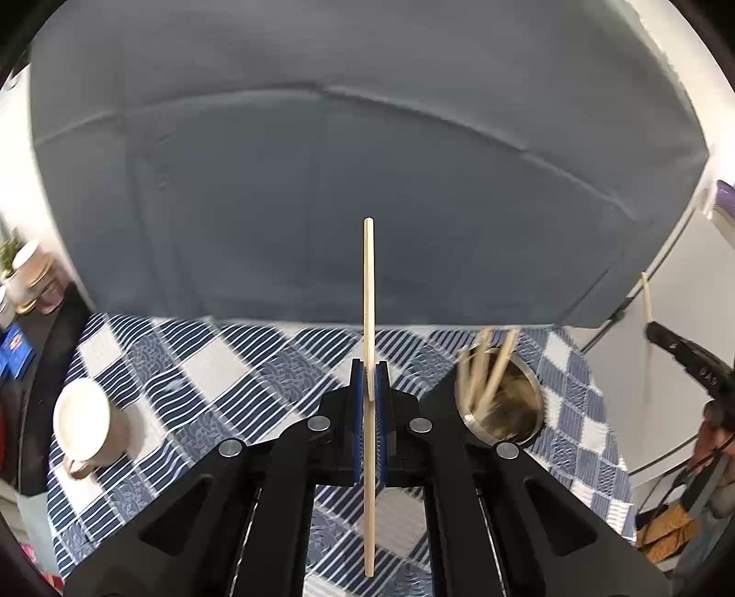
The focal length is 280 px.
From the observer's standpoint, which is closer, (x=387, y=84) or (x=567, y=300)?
(x=387, y=84)

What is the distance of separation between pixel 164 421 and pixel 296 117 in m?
0.365

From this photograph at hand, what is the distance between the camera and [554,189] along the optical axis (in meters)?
0.275

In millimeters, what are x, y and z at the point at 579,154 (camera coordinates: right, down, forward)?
(258, -176, 236)

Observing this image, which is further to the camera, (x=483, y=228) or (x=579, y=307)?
(x=579, y=307)

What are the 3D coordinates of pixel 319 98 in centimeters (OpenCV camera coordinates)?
(-3.9, -16.4, 18.6)

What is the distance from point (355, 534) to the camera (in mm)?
236

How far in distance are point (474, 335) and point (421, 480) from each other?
450mm

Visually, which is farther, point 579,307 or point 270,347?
point 579,307

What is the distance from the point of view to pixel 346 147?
0.733 feet

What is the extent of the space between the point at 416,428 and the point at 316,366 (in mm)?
317

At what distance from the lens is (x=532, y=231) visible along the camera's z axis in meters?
0.324

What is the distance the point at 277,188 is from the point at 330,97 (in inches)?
3.94

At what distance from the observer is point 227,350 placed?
0.355 meters

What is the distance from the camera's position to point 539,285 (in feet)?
1.379

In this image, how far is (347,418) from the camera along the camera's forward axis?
0.083m

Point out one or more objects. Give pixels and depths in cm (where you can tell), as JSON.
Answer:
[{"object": "metal cup", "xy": [501, 404], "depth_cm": 26.8}, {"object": "white mug", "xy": [85, 423]}, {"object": "blue-and-white checked tablecloth", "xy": [239, 363], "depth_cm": 34.8}, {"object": "pale wooden chopstick", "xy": [369, 285]}]

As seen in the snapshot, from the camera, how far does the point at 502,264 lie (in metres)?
0.368
